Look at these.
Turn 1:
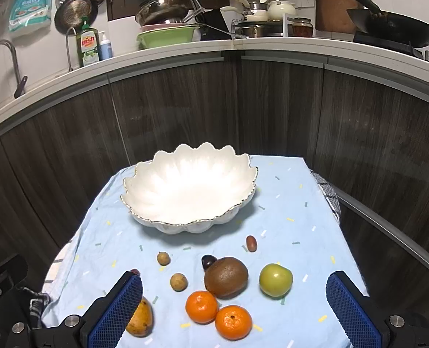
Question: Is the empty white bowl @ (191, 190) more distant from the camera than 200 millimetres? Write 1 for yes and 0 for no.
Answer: 1

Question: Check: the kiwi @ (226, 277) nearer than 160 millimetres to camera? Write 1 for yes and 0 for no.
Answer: 0

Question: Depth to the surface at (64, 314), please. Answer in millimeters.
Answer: ~260 millimetres

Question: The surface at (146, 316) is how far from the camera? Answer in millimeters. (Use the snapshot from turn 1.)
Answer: ~245 millimetres

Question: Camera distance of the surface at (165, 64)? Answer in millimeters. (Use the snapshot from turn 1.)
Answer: ~646 millimetres

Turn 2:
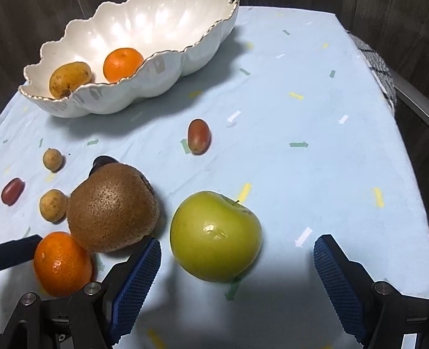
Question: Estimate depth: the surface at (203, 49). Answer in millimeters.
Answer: ~193 millimetres

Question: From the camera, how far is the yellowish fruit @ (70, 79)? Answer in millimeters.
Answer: ~232 millimetres

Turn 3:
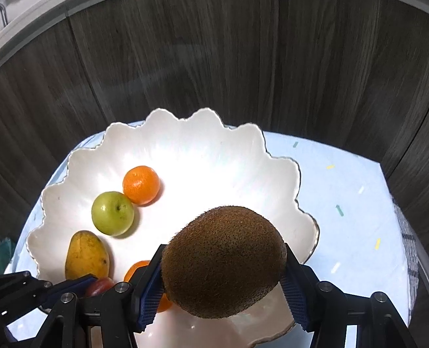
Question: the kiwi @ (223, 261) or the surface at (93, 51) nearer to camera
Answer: the kiwi @ (223, 261)

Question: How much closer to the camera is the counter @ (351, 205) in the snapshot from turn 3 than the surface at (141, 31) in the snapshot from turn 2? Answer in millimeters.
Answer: 124 millimetres

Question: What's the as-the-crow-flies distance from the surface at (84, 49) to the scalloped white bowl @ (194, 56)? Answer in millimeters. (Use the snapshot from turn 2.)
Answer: ~238 millimetres

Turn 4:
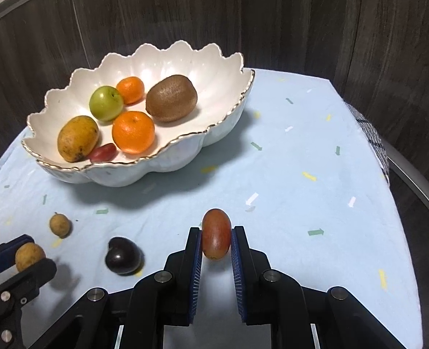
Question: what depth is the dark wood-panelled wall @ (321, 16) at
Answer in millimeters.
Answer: ~308 millimetres

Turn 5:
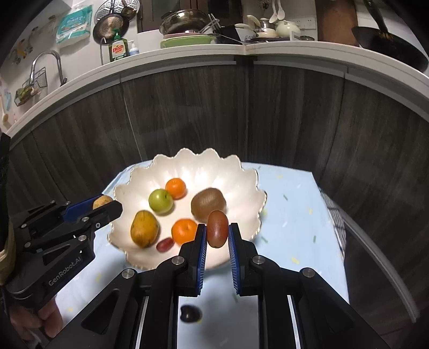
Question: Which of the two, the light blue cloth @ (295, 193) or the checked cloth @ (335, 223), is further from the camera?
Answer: the light blue cloth

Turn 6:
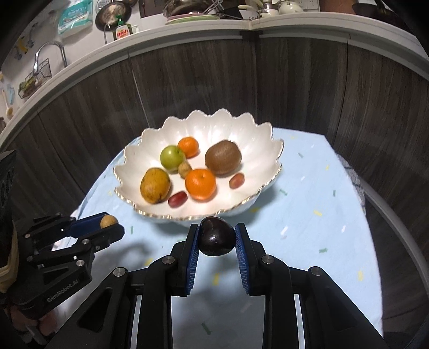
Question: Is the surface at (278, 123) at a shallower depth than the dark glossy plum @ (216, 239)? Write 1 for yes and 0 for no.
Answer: 0

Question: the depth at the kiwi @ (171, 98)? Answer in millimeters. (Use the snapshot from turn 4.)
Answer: ~236 millimetres

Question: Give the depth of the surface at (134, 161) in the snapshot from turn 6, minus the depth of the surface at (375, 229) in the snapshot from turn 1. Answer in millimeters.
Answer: -165 millimetres

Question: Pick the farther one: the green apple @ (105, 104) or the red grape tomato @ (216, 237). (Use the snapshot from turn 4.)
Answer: the green apple

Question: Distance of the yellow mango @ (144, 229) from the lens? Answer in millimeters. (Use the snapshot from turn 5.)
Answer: ~246 millimetres

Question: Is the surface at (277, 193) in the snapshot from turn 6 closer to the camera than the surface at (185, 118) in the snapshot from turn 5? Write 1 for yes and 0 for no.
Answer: 1

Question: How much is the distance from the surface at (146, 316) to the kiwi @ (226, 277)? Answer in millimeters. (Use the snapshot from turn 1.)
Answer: ~124 millimetres

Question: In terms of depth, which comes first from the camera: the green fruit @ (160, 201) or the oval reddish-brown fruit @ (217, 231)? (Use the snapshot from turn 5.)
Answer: the oval reddish-brown fruit

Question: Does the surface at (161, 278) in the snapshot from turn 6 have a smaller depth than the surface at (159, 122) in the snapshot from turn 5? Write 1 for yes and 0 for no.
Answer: 1

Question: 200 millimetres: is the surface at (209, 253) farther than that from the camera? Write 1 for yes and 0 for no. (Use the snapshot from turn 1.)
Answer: 1

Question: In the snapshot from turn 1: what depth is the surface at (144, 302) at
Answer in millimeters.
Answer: ~265 millimetres

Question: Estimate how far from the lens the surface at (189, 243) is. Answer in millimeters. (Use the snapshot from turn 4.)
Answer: ~103 millimetres

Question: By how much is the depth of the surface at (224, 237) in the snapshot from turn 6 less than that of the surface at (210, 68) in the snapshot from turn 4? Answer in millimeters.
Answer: 189 millimetres

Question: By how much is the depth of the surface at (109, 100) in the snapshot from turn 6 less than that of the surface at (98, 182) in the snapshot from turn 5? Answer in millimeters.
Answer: 111 millimetres

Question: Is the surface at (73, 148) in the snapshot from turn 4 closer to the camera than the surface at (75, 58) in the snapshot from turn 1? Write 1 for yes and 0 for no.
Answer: 1

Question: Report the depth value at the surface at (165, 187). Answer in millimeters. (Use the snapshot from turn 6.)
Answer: ~251 millimetres

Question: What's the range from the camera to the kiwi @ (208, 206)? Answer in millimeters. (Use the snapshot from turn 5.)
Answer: ~272 millimetres

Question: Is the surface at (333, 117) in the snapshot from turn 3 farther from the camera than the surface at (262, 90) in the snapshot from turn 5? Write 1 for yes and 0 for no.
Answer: 0

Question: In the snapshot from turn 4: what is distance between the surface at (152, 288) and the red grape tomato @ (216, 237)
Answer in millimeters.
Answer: ~51 millimetres

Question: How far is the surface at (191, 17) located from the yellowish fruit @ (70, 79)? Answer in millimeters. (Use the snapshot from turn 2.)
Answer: ~190 millimetres

